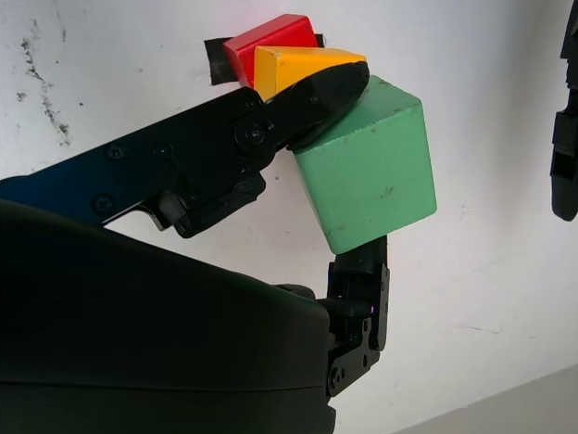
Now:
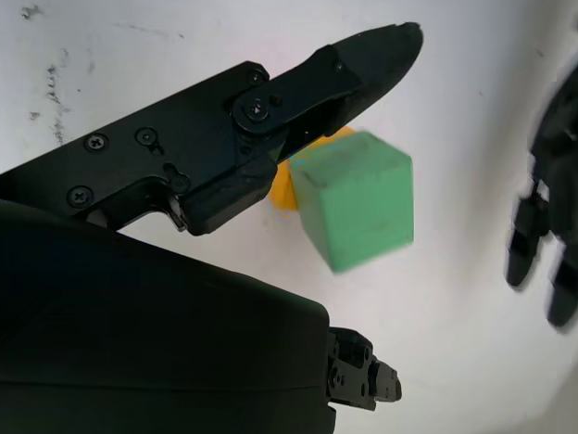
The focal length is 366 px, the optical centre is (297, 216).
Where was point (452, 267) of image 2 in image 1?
[489, 201]
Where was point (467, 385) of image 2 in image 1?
[524, 327]
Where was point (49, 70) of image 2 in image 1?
[23, 45]
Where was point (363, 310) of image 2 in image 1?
[398, 258]
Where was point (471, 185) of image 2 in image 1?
[498, 106]
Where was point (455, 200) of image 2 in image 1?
[482, 126]
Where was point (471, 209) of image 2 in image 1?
[503, 133]
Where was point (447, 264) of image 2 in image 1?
[484, 199]
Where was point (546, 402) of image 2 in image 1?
out of view
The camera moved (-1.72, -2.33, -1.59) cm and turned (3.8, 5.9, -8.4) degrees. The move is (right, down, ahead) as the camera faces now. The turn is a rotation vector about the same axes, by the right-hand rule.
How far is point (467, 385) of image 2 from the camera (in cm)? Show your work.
Same point in image 1: (524, 327)
Lens distortion: small
Corrected for the turn = (524, 327) rotated by (-3.8, -5.9, 8.4) degrees = (460, 376)
Parallax in y = 376 - 385 = -9 px, too small to triangulate
Depth ~ 63.8 cm
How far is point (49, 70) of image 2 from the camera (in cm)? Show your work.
Same point in image 1: (23, 45)
Lens distortion: small
Corrected for the turn = (23, 45) rotated by (-3.8, -5.9, 8.4) degrees = (-1, 19)
Parallax in y = 19 - 70 = -51 px
Pixels from centre = 19 - 216 = -197 px
Depth = (focal length * move down - pixels from centre * move ahead) / parallax = (366 * (-2.33) - (-197) * (-1.59)) / (-51) = (-852.78 - 313.23) / (-51) = -1166.01 / (-51) = 22.9 cm
